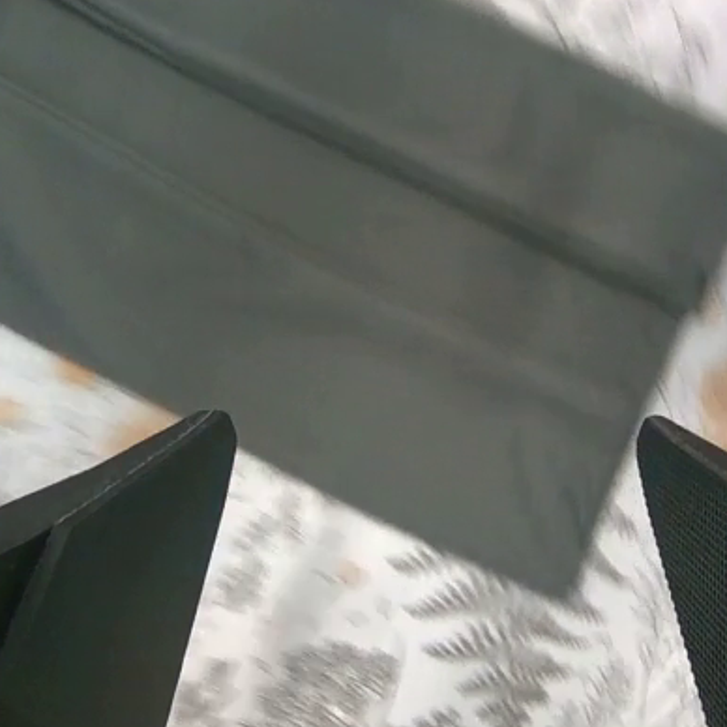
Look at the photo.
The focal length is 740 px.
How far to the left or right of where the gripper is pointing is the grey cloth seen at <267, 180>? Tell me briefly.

Taken left-right from the claw, the grey cloth seen at <267, 180> is located 8 centimeters left.

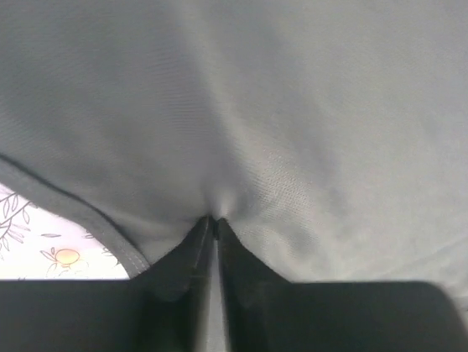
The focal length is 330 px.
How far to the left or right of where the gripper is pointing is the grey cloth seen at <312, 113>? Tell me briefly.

Taken left-right from the claw, the grey cloth seen at <312, 113> is located 4 centimeters right.

